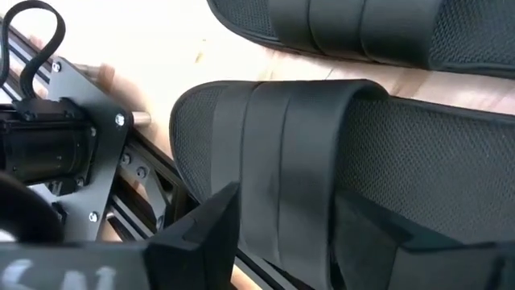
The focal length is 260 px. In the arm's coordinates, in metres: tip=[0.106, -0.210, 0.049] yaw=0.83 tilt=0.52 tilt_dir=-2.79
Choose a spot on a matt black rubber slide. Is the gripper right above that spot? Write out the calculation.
Matt black rubber slide: pixel (319, 141)
Spot straight below the gripper: (286, 190)
Error right in the picture ≈ 0.014 m
Error up in the picture ≈ 0.021 m
Picture right, in the arm's axes = (cos(yaw), sin(yaw)) = (cos(0.83), sin(0.83)) = (0.675, 0.738)
Picture up, in the arm's axes = (-sin(yaw), cos(yaw)) = (-0.738, 0.675)
Move = error right × picture right + error up × picture up = 0.014 × (0.675, 0.738) + 0.021 × (-0.738, 0.675) = (-0.006, 0.025) m
Goal = tip + move = (0.106, -0.210) + (-0.006, 0.025) = (0.100, -0.185) m
Distance to move = √((-0.006)² + 0.025²) = 0.026 m
Lined up (within 0.02 m)? 0.026 ≥ 0.02, so no
